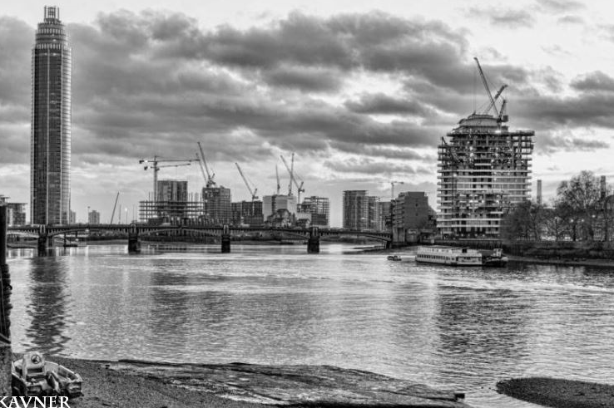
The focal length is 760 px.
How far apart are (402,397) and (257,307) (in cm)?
3507

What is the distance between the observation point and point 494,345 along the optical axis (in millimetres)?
41332

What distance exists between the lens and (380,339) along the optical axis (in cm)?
4257

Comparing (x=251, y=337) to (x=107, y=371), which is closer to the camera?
(x=107, y=371)

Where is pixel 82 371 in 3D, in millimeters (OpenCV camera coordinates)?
(-7403, 5523, 24692)

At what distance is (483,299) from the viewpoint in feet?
230

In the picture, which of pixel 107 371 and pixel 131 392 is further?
pixel 107 371

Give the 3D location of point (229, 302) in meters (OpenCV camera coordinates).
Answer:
(-6.53, 8.31, 63.17)

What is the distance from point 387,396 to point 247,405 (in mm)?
5367

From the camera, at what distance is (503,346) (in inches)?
1604

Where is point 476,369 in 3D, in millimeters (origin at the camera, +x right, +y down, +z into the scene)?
(7484, 7327, 33568)

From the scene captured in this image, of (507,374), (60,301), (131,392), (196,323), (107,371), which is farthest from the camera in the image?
(60,301)

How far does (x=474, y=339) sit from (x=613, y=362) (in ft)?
30.3

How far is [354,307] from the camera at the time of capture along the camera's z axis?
198 feet

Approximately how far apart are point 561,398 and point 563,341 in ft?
53.7

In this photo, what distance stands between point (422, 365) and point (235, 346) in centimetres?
1017

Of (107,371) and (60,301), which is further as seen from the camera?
(60,301)

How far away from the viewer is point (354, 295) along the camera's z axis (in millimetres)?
72734

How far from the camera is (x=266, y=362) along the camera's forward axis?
34022 millimetres

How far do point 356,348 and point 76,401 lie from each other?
908 inches

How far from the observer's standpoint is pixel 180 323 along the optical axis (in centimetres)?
4893

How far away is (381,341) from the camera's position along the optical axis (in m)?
41.6

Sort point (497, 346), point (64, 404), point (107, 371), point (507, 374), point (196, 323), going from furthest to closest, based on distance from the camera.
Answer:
point (196, 323)
point (497, 346)
point (507, 374)
point (107, 371)
point (64, 404)
